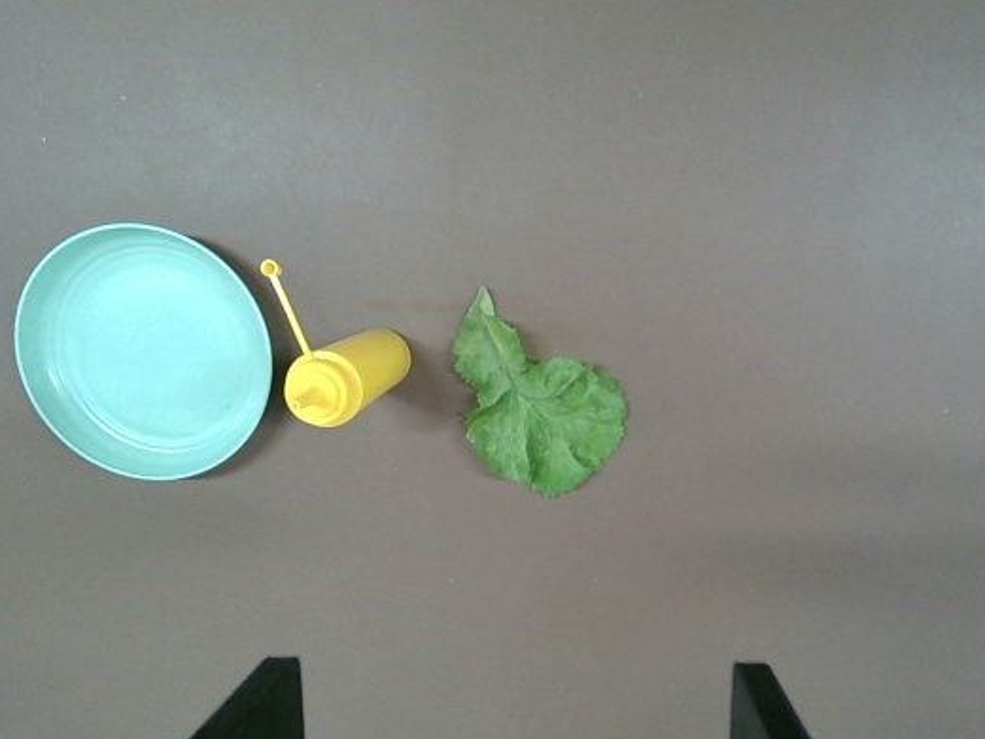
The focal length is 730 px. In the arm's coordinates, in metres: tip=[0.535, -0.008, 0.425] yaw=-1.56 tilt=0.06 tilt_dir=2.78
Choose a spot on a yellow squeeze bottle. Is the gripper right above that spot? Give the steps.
Yellow squeeze bottle: at (333, 380)
Where the gripper would land: (565, 397)
Offset right in the picture ≈ -0.133 m
Offset up in the picture ≈ 0.032 m
Picture right, in the arm's axes = (cos(yaw), sin(yaw)) = (cos(-1.56), sin(-1.56)) = (0.011, -1.000)
Picture up, in the arm's axes = (-sin(yaw), cos(yaw)) = (1.000, 0.011)
Move = offset right * picture right + offset up * picture up = -0.133 * (0.011, -1.000) + 0.032 * (1.000, 0.011) = (0.031, 0.133) m
Target = tip + move = (0.535, -0.008) + (0.031, 0.133) = (0.566, 0.125) m
Length of the move = sqrt(0.031^2 + 0.133^2) = 0.137 m
Lined up (within 0.02 m)? 0.137 >= 0.02, so no
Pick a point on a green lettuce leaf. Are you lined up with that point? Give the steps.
Green lettuce leaf: at (549, 420)
Where the gripper would land: (565, 397)
Offset right in the picture ≈ -0.012 m
Offset up in the picture ≈ -0.018 m
Picture right, in the arm's axes = (cos(yaw), sin(yaw)) = (cos(-1.56), sin(-1.56)) = (0.011, -1.000)
Picture up, in the arm's axes = (-sin(yaw), cos(yaw)) = (1.000, 0.011)
Move = offset right * picture right + offset up * picture up = -0.012 * (0.011, -1.000) + (-0.018) * (1.000, 0.011) = (-0.018, 0.012) m
Target = tip + move = (0.535, -0.008) + (-0.018, 0.012) = (0.517, 0.004) m
Length of the move = sqrt((-0.018)^2 + 0.012^2) = 0.022 m
Lined up (within 0.02 m)? 0.022 >= 0.02, so no
